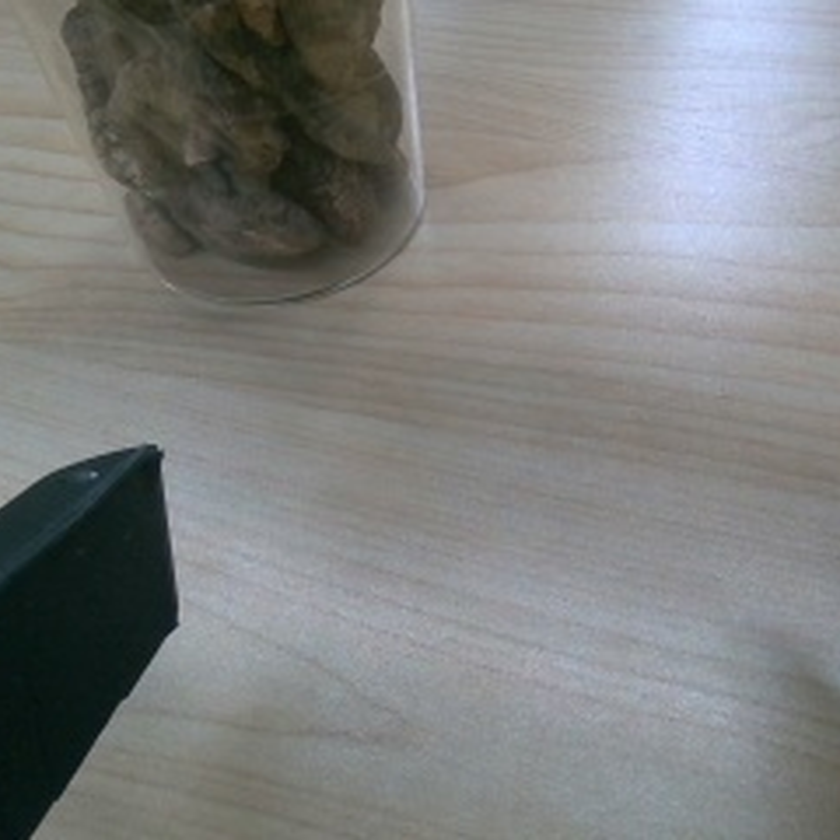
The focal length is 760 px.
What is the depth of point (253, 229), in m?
0.138
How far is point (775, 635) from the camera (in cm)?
11.1
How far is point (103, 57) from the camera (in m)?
0.112
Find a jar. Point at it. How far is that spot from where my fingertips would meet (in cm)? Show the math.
Where the fingertips would meet: pixel (531, 463), depth ≈ 11.2 cm
Jar: pixel (239, 99), depth ≈ 11.8 cm
Forward = object depth - fingertip depth = 11.8 - 11.2 = 0.6 cm
Right of the fingertips ≈ -4.5 cm
Down from the fingertips ≈ -5.6 cm
Straight-line distance = √(forward² + right² + down²) = √(0.6² + (-4.5)² + (-5.6)²) = 7.2 cm
